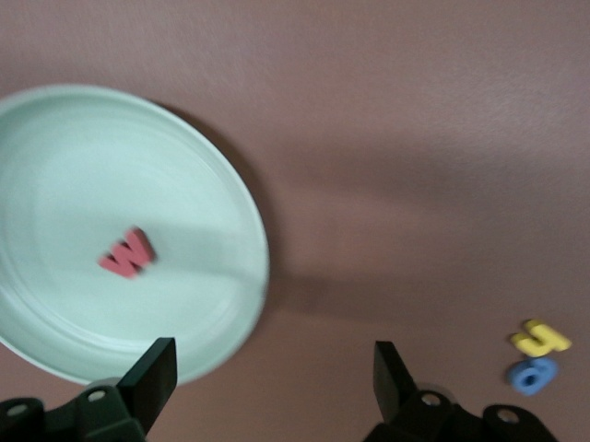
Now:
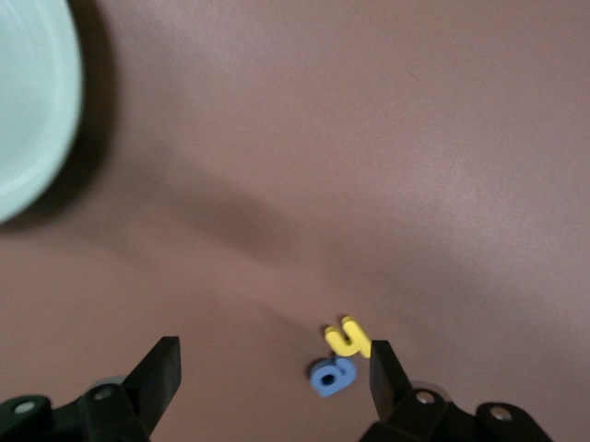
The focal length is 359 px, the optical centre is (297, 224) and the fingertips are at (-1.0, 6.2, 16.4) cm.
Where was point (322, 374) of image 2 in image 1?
[521, 377]
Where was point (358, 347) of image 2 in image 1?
[552, 345]
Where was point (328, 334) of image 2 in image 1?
[519, 342]
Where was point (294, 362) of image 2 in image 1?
[491, 373]
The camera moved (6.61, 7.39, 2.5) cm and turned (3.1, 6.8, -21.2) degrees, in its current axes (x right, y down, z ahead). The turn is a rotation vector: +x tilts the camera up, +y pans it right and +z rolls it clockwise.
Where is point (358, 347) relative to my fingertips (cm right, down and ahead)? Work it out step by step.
Same point in image 1: (552, 345)
Lens distortion: small
Without the rotation = (552, 345) rotated by (-3.1, -6.8, 21.2) degrees = (439, 432)
Shift in y = 432 − 347 = 85 px
Pixels from centre = 432 − 224 = 208 px
Depth = (focal length × move down − pixels from centre × move ahead) ÷ shift = (359 × 7.39 − 208 × 2.5) ÷ 85 = (2653.01 − 520) ÷ 85 = 2133.01 ÷ 85 = 25.1 cm
Right of the camera = (x − centre x) × depth ÷ focal length = (358 − 297) × 25.1 ÷ 359 = 4.3 cm
Down from the camera = (y − centre y) × depth ÷ focal length = (347 − 224) × 25.1 ÷ 359 = 8.6 cm
Offset = (right, down, depth) − fingertips = (4.3, 8.6, 25.1) − (-1.0, 6.2, 16.4) = (5.3, 2.4, 8.7) cm
Between the fingers? no
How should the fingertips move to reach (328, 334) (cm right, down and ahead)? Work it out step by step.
Same point in image 1: (519, 342)
Lens distortion: small
Without the rotation = (519, 342) rotated by (-3.1, -6.8, 21.2) degrees = (411, 419)
Shift in y = 419 − 334 = 85 px
Pixels from centre = 419 − 224 = 195 px
Depth = (focal length × move down − pixels from centre × move ahead) ÷ shift = (359 × 7.39 − 195 × 2.5) ÷ 85 = (2653.01 − 487.5) ÷ 85 = 2165.51 ÷ 85 = 25.5 cm
Right of the camera = (x − centre x) × depth ÷ focal length = (328 − 297) × 25.5 ÷ 359 = 2.2 cm
Down from the camera = (y − centre y) × depth ÷ focal length = (334 − 224) × 25.5 ÷ 359 = 7.8 cm
Offset = (right, down, depth) − fingertips = (2.2, 7.8, 25.5) − (-1.0, 6.2, 16.4) = (3.2, 1.6, 9.1) cm
Between the fingers? no
